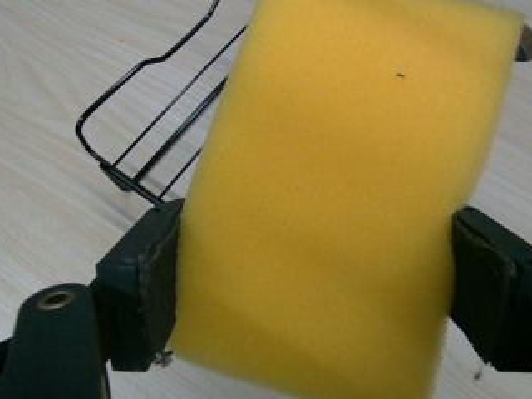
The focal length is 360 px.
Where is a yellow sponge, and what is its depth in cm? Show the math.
Location: (343, 162)
Edges: (204, 153), (449, 214)
Size in the image = sqrt((449 - 204)^2 + (214 - 153)^2) = 252 px
Physical size ≈ 6.2 cm
Distance = focal length * physical size / size in the image = 360 * 6.2 / 252 = 8.9 cm
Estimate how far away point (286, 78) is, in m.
0.09
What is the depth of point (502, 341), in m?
0.07
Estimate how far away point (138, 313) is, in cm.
6.7
